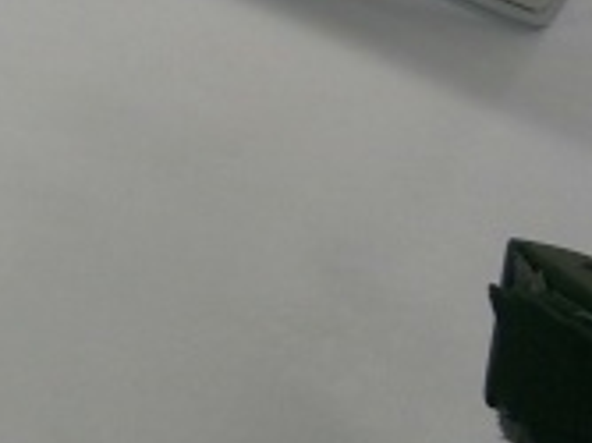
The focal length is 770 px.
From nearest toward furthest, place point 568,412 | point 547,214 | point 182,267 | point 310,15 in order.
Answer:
point 568,412 → point 182,267 → point 547,214 → point 310,15

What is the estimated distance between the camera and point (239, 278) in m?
0.201

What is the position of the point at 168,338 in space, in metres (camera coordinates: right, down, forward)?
(-0.032, 0.029, 0.188)

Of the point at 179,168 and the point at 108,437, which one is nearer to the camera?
the point at 108,437

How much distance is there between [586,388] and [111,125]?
0.543 ft

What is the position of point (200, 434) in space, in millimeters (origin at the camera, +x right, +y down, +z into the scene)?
(-22, 49, 175)

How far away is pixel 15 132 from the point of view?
0.216 m

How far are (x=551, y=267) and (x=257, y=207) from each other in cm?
12.4

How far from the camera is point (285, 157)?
0.738 ft

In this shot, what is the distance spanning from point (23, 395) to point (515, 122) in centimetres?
16.3

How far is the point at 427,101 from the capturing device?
9.64 inches

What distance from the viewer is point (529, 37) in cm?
26.7

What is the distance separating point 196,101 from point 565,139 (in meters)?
0.109

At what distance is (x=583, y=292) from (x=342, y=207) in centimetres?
12.9

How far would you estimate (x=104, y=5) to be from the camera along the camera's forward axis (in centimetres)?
25.0

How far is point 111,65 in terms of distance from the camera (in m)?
0.236

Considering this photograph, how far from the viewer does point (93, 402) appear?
0.175m

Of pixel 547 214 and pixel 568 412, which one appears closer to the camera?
pixel 568 412

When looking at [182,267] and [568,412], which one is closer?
[568,412]

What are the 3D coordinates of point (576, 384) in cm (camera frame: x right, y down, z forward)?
(3.0, 1.8, 8.9)

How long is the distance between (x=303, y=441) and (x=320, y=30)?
0.137 m

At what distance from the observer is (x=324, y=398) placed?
18.6 cm

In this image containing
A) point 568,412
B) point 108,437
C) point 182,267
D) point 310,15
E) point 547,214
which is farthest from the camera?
point 310,15
